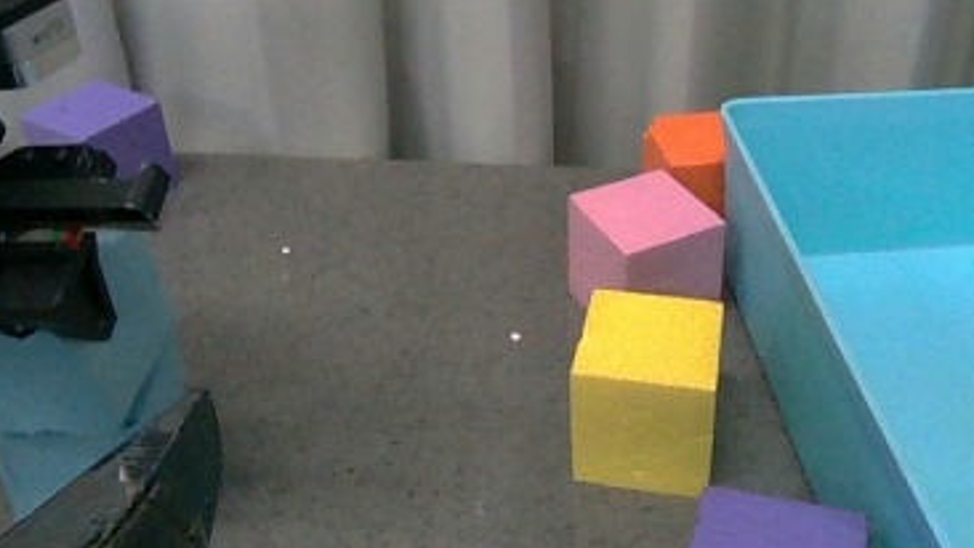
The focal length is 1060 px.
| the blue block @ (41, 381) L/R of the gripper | left |
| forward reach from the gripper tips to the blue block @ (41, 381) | 22.1 centimeters |
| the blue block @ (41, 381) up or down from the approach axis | down |
